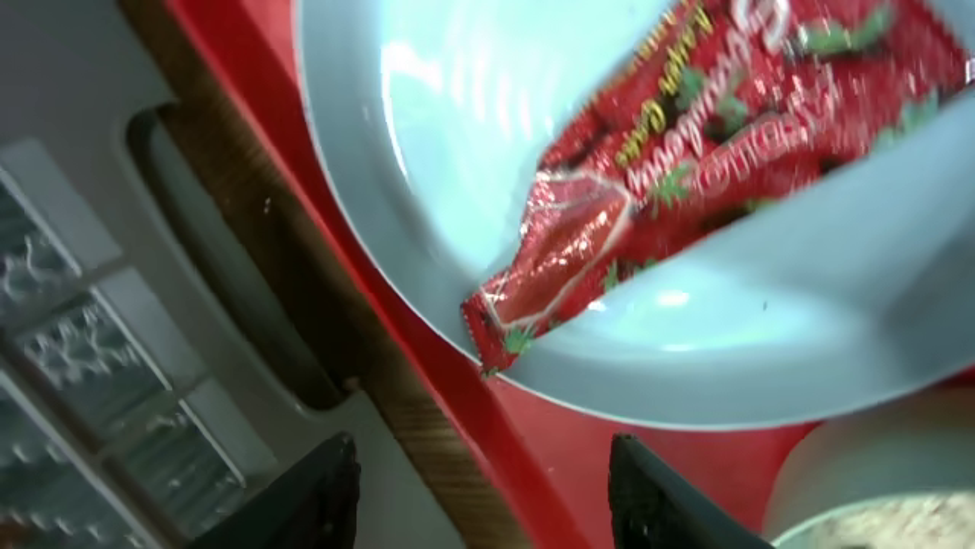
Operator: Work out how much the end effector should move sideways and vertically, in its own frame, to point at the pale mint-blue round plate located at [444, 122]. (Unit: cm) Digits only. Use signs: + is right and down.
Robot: (-1.2, -5.0)
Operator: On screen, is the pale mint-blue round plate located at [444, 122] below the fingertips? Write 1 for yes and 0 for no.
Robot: 0
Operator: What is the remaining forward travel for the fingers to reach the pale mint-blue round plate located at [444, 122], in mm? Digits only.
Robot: 84
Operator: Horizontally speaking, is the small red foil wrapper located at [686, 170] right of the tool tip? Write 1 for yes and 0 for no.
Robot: 1
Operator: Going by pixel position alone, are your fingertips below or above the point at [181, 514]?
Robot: above
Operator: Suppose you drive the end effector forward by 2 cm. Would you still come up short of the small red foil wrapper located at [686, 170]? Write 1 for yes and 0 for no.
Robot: 1
